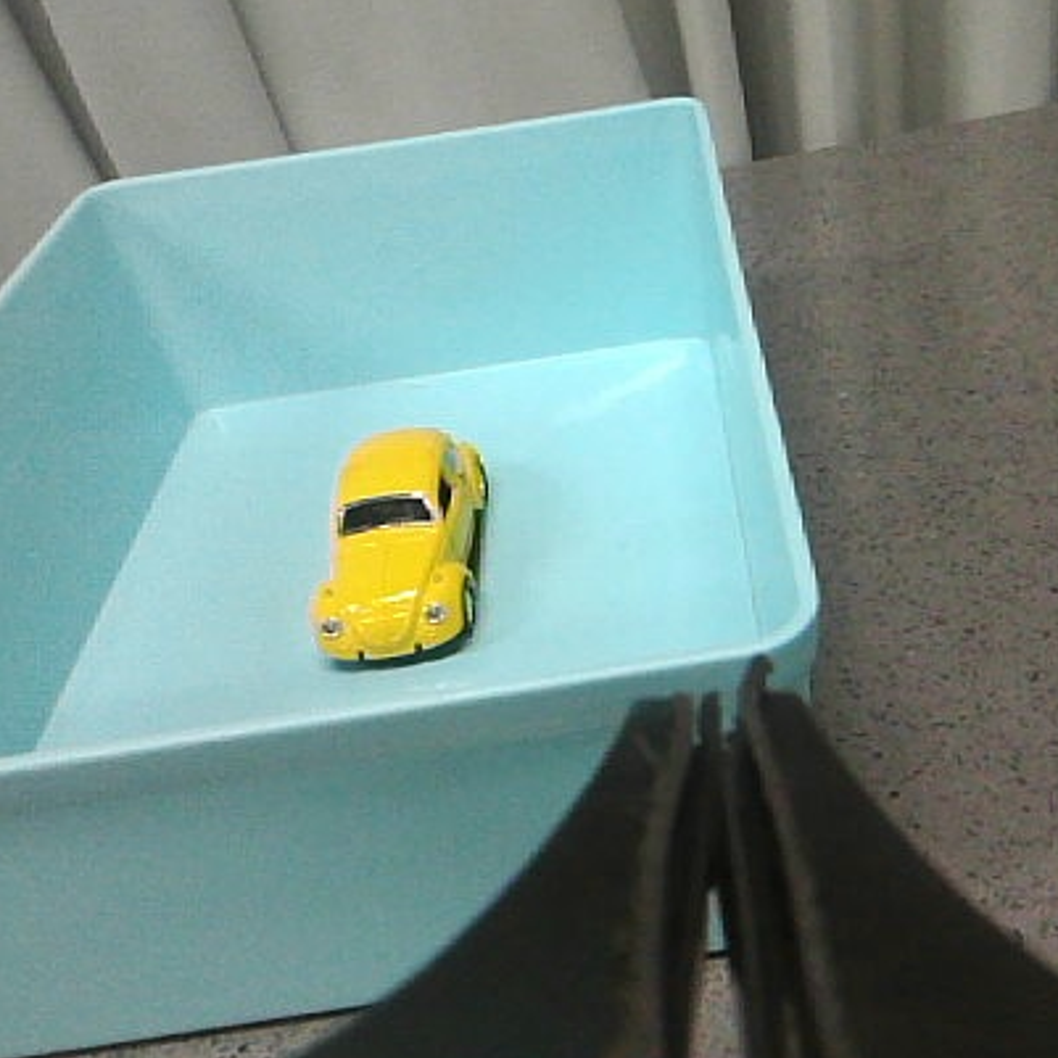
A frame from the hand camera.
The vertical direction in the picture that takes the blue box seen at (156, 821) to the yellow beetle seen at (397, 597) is up.
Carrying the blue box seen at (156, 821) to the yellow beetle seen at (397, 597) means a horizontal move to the right in the frame.
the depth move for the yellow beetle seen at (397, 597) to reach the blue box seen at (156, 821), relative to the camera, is closer
